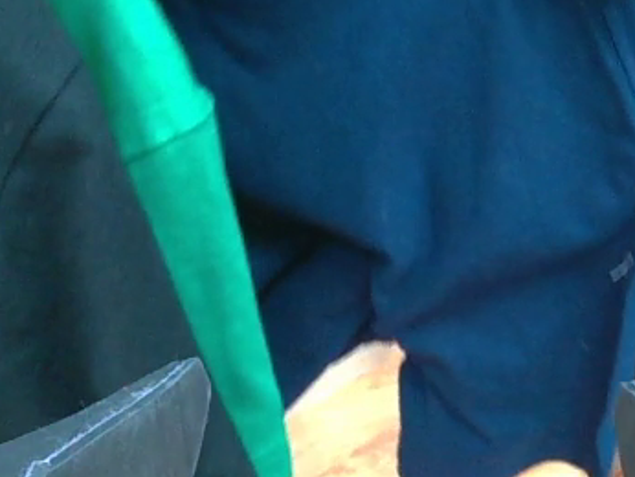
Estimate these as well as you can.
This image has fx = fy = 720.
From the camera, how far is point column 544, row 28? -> 25.4cm
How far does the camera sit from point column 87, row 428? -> 10.8cm
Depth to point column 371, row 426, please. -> 62.5cm
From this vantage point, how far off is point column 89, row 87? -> 21.9cm
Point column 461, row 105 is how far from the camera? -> 27.7cm
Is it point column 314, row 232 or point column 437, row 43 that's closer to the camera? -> point column 437, row 43
